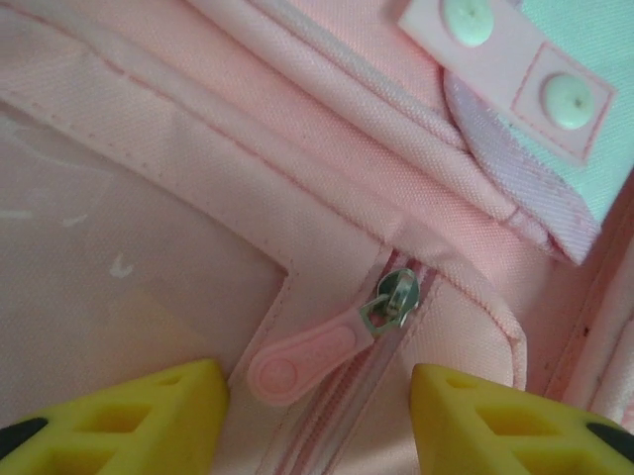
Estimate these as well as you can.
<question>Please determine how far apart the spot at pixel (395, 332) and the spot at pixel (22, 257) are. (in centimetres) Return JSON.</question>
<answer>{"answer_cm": 8.6}</answer>
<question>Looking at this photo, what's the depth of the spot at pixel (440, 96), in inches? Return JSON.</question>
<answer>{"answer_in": 3.8}</answer>
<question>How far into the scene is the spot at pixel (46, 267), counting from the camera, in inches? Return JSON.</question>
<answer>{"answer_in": 3.4}</answer>
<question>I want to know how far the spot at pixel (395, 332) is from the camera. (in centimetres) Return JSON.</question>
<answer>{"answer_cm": 9.3}</answer>
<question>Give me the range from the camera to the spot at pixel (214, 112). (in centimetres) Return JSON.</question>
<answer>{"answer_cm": 8.7}</answer>
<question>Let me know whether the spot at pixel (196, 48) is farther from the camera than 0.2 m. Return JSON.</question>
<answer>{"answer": false}</answer>
